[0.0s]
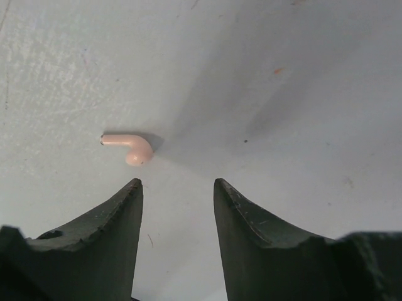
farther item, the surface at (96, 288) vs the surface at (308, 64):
the surface at (308, 64)
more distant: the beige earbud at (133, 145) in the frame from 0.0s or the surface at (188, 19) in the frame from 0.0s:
the beige earbud at (133, 145) in the frame from 0.0s
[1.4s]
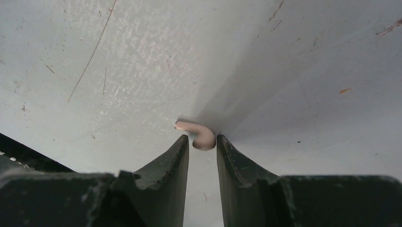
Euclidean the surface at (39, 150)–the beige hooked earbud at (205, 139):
17.7 cm
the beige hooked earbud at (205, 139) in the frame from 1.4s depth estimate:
14.7 cm
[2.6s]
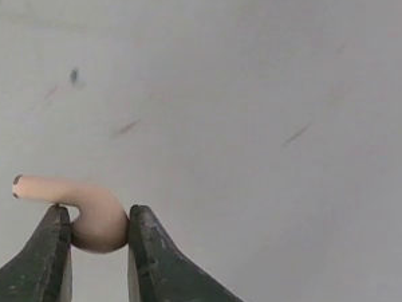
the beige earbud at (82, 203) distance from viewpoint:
13.7 cm
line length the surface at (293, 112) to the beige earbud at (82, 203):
31.9 cm
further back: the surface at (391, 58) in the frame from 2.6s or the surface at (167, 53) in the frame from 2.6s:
the surface at (391, 58) in the frame from 2.6s
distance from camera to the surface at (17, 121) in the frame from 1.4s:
17.9 cm
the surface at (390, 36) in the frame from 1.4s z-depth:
9.3 cm
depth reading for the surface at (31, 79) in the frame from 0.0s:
13.6 cm
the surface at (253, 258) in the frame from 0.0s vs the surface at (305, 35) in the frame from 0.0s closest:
the surface at (253, 258) in the frame from 0.0s
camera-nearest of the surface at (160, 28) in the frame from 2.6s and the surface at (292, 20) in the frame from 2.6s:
the surface at (160, 28) in the frame from 2.6s
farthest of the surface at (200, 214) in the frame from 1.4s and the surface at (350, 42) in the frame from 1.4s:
the surface at (200, 214) in the frame from 1.4s
